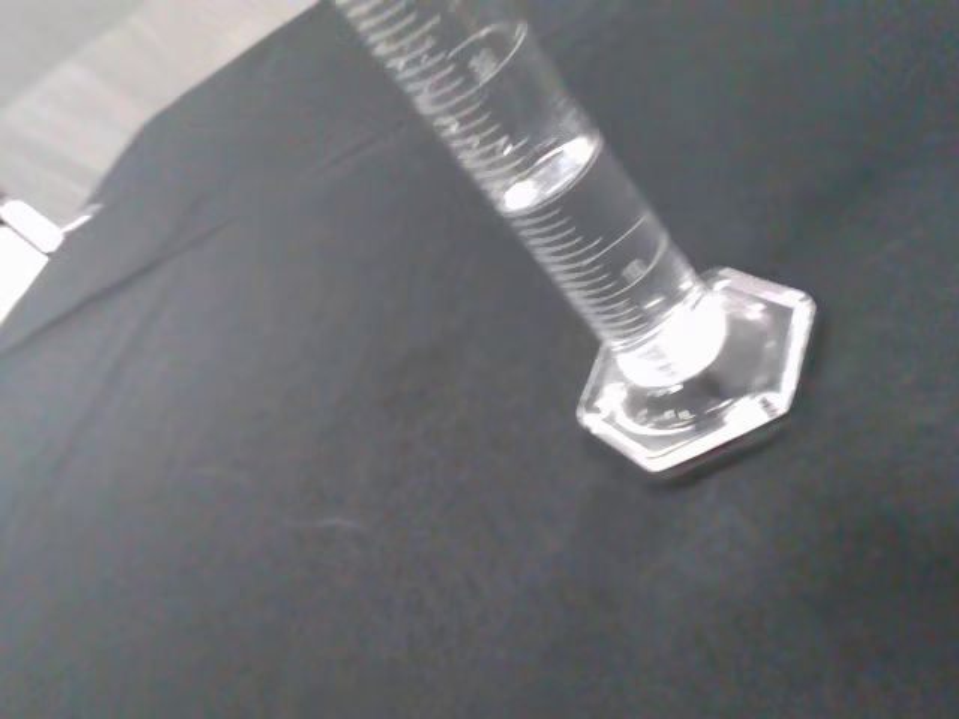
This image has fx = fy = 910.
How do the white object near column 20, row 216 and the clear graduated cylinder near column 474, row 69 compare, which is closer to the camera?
clear graduated cylinder
